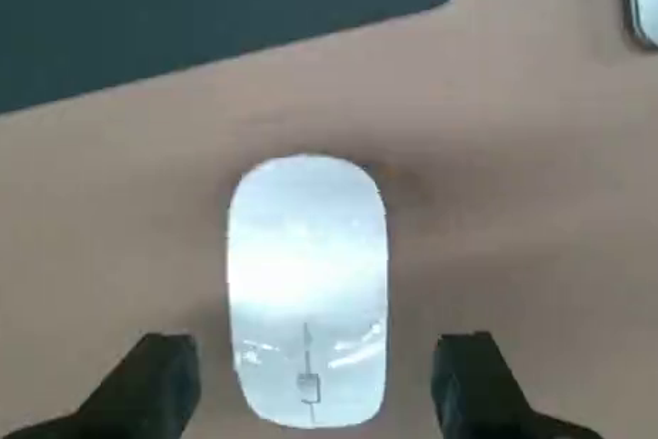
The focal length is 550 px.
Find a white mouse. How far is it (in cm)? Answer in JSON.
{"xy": [306, 250], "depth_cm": 19.1}
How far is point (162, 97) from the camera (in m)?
0.21
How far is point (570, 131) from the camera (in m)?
0.20
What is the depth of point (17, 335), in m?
0.24
